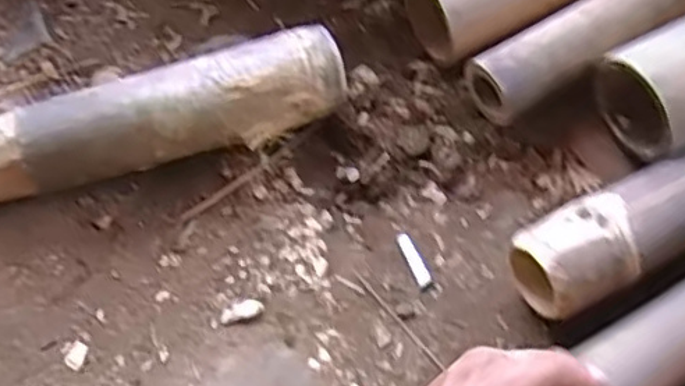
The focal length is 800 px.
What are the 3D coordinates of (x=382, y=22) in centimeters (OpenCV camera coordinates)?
(3.5, -15.1, 70.0)

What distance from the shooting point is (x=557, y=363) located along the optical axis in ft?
1.316

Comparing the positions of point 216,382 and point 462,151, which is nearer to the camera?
point 216,382

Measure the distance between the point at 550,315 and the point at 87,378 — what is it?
1.054 feet

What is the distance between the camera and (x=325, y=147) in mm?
647

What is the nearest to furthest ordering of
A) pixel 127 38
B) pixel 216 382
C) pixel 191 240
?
1. pixel 216 382
2. pixel 191 240
3. pixel 127 38

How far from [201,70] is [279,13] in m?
0.129

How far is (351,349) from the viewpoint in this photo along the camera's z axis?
22.37 inches

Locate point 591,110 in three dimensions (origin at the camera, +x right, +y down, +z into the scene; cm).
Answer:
(19.1, -6.3, 60.9)

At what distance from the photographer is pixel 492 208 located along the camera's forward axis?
1.996ft

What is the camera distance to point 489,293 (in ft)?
1.887

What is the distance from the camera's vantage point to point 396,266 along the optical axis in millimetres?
597

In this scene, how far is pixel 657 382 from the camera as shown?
0.513 meters

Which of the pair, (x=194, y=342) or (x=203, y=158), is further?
(x=203, y=158)

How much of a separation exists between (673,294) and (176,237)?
0.354m

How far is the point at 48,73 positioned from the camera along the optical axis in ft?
2.186

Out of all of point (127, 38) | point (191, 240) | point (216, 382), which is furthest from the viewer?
point (127, 38)

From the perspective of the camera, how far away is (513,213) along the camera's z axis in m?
0.601

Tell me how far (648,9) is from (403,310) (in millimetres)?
293

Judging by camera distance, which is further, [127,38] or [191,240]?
[127,38]

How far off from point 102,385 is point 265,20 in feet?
1.070

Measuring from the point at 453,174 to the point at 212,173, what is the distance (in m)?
0.188

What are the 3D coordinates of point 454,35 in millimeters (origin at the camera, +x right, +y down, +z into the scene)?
(86, -120, 602)
